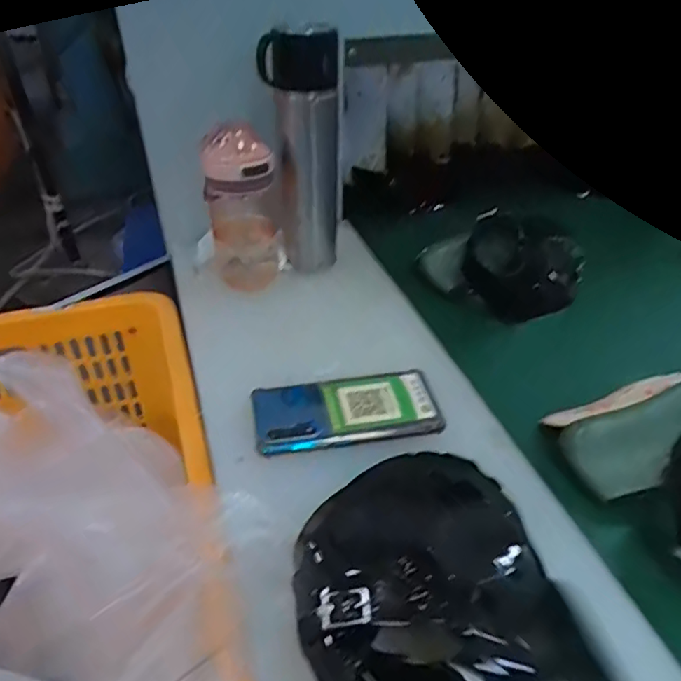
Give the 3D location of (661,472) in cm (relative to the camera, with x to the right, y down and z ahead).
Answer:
(27.0, 11.1, 46.4)

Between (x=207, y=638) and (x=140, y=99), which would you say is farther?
(x=140, y=99)

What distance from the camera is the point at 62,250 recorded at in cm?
190.8

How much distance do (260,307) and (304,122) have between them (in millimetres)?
202

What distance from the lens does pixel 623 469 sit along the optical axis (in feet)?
1.540

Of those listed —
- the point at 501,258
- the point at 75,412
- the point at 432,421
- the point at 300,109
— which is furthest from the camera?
the point at 501,258

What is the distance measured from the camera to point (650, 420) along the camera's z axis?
0.481 meters

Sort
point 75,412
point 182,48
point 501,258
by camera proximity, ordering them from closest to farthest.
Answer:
1. point 75,412
2. point 182,48
3. point 501,258

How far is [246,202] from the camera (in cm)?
59.5

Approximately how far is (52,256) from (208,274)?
154.2 cm

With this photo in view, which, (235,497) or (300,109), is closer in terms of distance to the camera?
(235,497)

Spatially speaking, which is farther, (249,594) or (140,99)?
(140,99)

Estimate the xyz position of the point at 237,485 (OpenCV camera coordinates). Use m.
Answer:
(-0.078, 0.111, 0.420)

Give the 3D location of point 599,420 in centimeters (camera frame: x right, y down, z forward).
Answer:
(23.1, 7.2, 49.2)

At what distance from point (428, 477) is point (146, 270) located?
768 mm

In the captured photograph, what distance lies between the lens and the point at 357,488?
39.0 cm

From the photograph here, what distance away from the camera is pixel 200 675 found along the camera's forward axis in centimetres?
32.9

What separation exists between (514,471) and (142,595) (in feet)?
0.937

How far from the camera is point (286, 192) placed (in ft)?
1.971

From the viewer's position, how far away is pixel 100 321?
0.645 m

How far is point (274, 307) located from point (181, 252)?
14.3cm

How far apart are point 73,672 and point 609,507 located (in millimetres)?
416

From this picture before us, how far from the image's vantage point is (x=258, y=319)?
60.4 centimetres
